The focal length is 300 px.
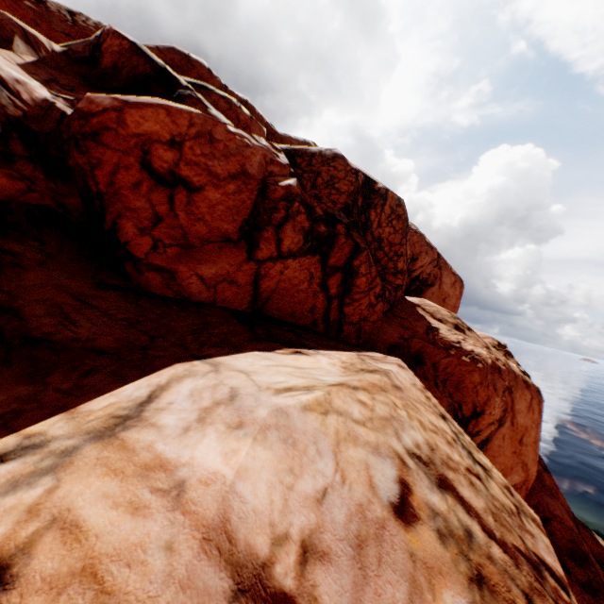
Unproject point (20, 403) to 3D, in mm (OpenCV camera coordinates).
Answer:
(-3626, 1306, 3887)

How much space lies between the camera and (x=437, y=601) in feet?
8.83

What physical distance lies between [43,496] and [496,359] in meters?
21.0

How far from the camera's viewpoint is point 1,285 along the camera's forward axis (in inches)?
240

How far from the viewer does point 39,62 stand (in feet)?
42.0

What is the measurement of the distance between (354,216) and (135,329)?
30.5 feet

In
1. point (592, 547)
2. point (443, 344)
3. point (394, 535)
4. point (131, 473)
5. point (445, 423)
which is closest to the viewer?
point (131, 473)

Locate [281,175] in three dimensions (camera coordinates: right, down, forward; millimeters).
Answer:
(-770, -4814, 11453)

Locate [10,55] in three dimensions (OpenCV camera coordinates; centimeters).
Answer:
(-1081, -916, 1121)

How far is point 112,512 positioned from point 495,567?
3.86 metres

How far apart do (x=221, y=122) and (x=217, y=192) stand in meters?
2.31

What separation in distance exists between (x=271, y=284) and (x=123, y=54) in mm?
15949

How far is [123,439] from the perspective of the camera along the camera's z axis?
316 centimetres

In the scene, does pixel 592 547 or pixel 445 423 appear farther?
pixel 592 547

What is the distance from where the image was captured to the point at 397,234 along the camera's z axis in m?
15.2

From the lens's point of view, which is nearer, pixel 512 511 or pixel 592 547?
pixel 512 511

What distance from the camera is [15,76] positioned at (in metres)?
9.61

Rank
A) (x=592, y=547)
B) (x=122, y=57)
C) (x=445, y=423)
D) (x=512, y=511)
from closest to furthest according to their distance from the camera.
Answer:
1. (x=512, y=511)
2. (x=445, y=423)
3. (x=122, y=57)
4. (x=592, y=547)

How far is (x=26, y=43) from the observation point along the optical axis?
12.5 meters

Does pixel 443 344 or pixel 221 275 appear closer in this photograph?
pixel 221 275

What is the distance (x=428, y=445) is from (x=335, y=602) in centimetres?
263

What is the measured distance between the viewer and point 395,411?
15.6 ft

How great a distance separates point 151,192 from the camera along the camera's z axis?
29.3ft
